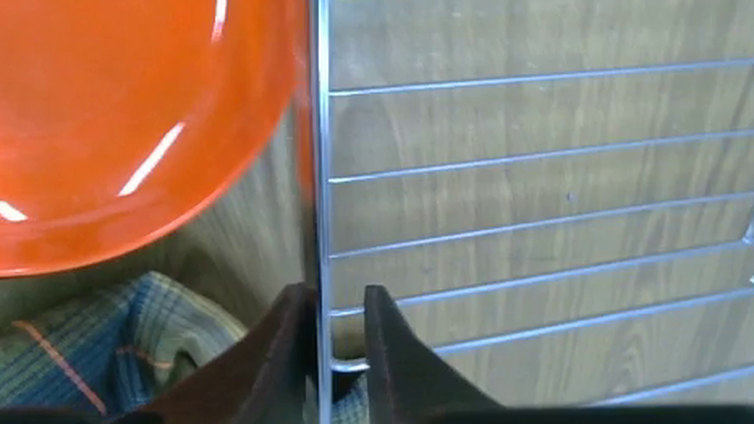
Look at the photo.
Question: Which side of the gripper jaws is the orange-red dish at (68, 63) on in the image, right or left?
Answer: left

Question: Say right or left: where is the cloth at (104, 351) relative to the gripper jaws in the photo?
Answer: left

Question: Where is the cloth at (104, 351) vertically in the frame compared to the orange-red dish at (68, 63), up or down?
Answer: down

